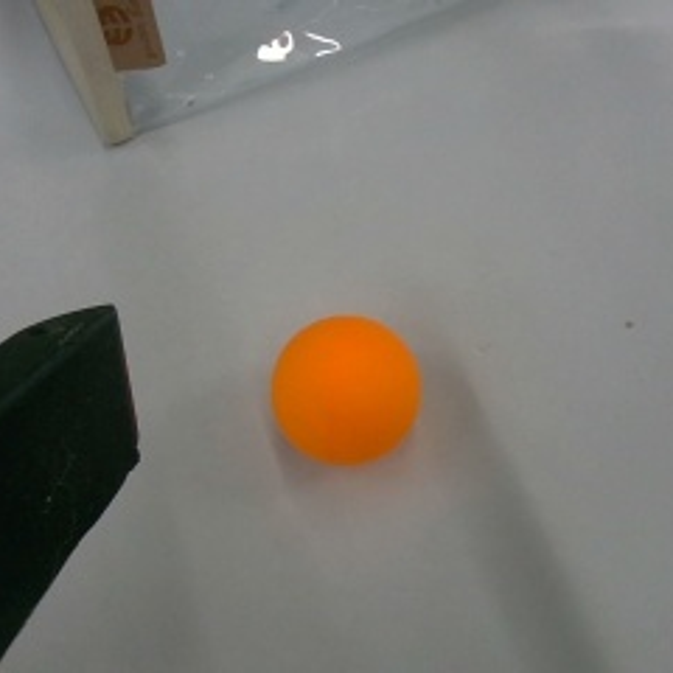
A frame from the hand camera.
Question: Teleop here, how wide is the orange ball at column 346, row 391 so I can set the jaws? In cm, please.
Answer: about 3.8cm

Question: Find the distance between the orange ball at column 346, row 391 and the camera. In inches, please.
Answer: about 5.9in

